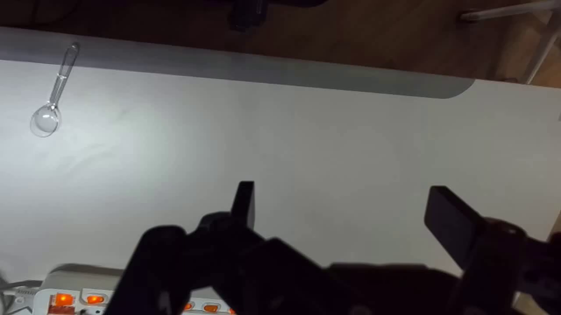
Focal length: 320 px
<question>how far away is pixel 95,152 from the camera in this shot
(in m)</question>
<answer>Around 0.421 metres.</answer>
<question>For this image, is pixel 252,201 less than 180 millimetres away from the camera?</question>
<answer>Yes.</answer>
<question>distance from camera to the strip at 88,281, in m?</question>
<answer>Around 0.468 metres.</answer>
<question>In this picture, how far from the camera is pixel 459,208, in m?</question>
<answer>Around 0.133 metres.</answer>
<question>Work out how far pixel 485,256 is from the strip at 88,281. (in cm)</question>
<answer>Around 52.9 centimetres.</answer>
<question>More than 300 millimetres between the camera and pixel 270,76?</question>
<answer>Yes.</answer>
